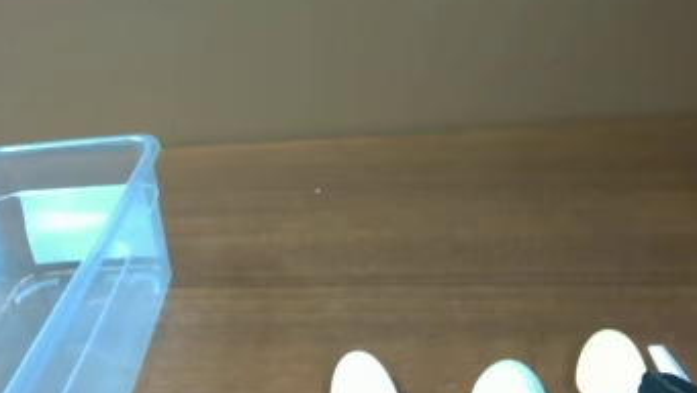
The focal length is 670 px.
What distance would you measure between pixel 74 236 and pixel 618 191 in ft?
1.291

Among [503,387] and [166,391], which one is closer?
[503,387]

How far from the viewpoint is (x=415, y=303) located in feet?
1.338

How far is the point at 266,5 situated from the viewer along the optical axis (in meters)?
0.575

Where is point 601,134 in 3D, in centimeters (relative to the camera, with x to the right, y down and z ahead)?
(22.1, -5.5, 58.9)

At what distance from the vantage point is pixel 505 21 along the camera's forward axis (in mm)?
576

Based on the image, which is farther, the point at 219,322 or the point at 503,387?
the point at 219,322

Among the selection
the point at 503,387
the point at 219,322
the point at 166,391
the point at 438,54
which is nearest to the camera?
the point at 503,387

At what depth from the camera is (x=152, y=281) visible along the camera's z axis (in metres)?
0.405

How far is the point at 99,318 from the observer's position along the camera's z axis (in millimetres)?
308

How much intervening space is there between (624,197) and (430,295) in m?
0.182

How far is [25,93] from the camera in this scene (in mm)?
625

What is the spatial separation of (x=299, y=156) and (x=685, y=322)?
13.26 inches

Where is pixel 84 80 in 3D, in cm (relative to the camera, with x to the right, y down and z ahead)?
(-25.3, -11.1, 61.7)

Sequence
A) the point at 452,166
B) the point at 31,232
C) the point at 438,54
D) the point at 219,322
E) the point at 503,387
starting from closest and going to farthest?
the point at 503,387, the point at 219,322, the point at 31,232, the point at 452,166, the point at 438,54

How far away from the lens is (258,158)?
603 mm

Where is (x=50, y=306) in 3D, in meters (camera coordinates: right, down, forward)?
(-0.197, 0.072, 0.430)

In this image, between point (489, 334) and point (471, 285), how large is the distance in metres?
0.044

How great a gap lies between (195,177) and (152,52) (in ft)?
0.417

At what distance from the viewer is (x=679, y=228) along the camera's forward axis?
17.93 inches

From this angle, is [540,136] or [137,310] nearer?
[137,310]

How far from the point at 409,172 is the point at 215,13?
0.733 ft

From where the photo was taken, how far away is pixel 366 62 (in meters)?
0.600
